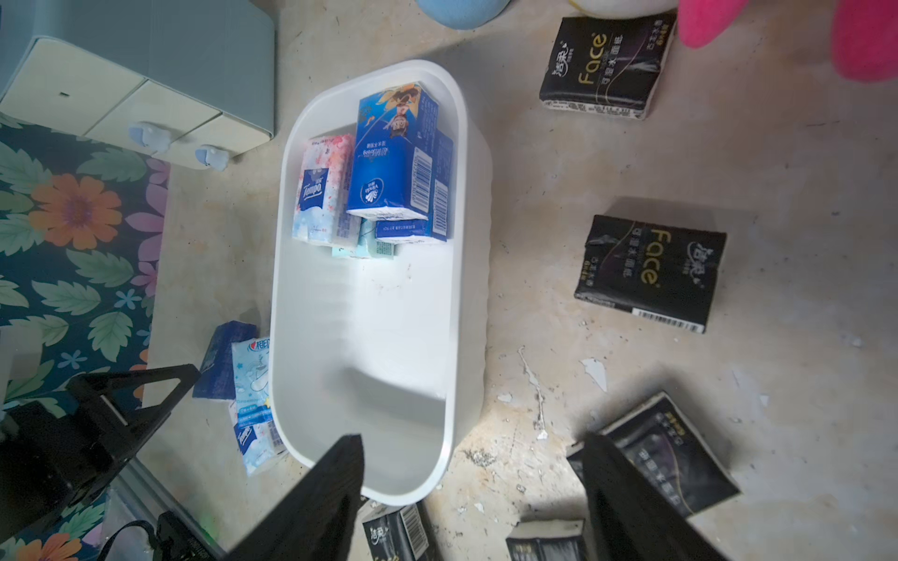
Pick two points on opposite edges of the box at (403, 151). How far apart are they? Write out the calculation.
Actual span ≈ 5.0 cm
Edges: (355, 148), (433, 154)
Apparent span = √((433 - 355)² + (154 - 148)²) = 78 px
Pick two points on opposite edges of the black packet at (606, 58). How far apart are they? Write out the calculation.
Actual span ≈ 6.0 cm
Edges: (552, 52), (663, 66)
Apparent span = √((663 - 552)² + (66 - 52)²) = 112 px
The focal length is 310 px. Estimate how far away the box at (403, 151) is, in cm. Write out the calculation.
Depth = focal length · actual span / apparent span = 310 · 5.0 / 78 = 19.9 cm
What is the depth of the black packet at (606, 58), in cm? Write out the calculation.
Depth = focal length · actual span / apparent span = 310 · 6.0 / 112 = 16.6 cm
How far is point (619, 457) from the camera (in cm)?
8.2
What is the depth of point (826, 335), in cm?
14.4
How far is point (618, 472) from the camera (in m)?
0.076
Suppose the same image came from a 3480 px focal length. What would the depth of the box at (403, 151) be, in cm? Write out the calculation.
Depth = focal length · actual span / apparent span = 3480 · 5.0 / 78 = 223.1 cm
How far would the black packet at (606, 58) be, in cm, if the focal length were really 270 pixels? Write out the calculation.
Depth = focal length · actual span / apparent span = 270 · 6.0 / 112 = 14.5 cm
